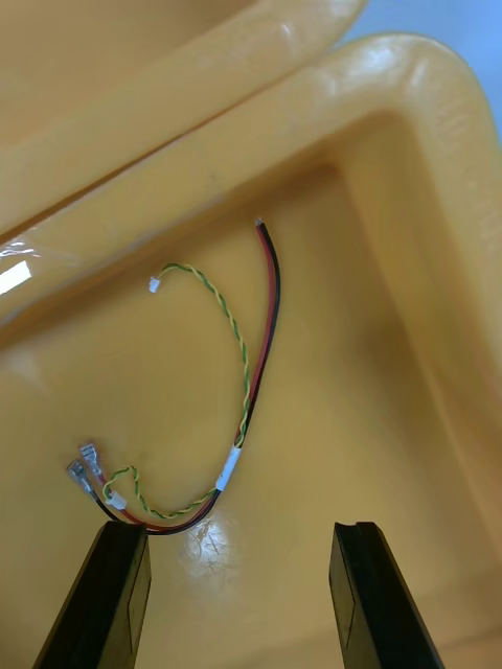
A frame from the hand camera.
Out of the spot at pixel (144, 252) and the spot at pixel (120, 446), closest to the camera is the spot at pixel (144, 252).
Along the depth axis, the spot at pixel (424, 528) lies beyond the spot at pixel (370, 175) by 6 cm.
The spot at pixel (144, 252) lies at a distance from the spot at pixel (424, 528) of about 19 cm.
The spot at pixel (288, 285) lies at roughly 17 cm from the camera.
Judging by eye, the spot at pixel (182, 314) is 17 cm from the camera.
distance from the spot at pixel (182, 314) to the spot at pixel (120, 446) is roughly 7 cm
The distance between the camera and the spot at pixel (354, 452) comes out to 19 cm.
